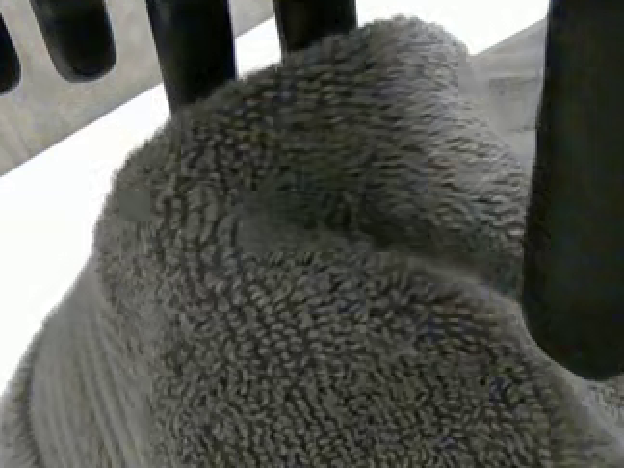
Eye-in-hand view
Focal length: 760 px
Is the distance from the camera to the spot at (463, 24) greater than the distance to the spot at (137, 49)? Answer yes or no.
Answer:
no
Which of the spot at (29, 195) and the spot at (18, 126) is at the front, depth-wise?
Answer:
spot at (29, 195)
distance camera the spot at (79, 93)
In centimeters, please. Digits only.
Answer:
75.4
